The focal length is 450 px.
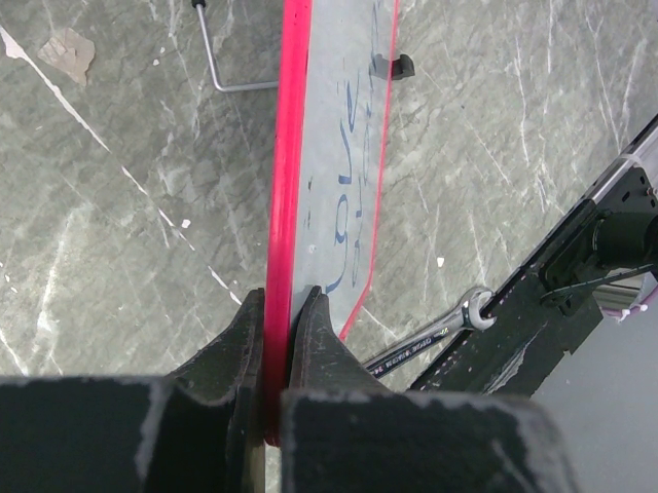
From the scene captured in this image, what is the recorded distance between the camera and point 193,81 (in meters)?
0.334

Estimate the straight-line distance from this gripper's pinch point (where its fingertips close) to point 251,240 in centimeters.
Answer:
21.9

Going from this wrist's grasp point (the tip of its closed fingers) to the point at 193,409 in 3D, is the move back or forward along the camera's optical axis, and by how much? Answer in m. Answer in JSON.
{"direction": "back", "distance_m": 0.107}

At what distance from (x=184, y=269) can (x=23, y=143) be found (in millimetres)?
139

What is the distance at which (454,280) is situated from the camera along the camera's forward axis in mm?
450

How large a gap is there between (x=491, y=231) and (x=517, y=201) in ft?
0.152

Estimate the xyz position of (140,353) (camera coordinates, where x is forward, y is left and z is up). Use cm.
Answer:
(32.9, 14.4, -8.2)

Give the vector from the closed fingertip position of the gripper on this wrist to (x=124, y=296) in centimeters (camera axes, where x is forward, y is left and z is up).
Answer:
(17.3, 13.8, -1.9)

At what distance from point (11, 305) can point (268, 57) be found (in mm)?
266

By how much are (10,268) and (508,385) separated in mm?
471

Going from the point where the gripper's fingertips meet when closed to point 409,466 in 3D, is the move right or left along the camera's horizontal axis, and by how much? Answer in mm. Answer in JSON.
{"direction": "right", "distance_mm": 20}

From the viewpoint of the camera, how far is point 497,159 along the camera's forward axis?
18.28 inches

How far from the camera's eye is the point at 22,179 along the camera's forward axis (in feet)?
0.951

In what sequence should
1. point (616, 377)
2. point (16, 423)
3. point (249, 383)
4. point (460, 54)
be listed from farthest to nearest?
1. point (616, 377)
2. point (460, 54)
3. point (249, 383)
4. point (16, 423)

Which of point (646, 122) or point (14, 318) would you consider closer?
point (14, 318)

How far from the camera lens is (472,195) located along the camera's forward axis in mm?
453

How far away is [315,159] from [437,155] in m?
0.333

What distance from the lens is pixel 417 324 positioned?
1.425 ft

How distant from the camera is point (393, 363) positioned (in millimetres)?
420

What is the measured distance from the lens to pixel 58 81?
0.296m

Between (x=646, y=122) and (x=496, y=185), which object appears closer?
(x=496, y=185)

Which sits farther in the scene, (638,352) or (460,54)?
(638,352)

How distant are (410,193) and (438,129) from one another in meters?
0.069

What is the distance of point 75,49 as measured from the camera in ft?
0.980

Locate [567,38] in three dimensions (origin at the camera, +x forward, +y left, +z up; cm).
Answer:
(49.7, -26.1, 22.8)

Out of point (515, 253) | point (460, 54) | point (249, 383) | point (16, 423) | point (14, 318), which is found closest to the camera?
point (16, 423)

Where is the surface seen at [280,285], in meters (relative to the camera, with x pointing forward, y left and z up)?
(0.107, 0.012, -0.009)
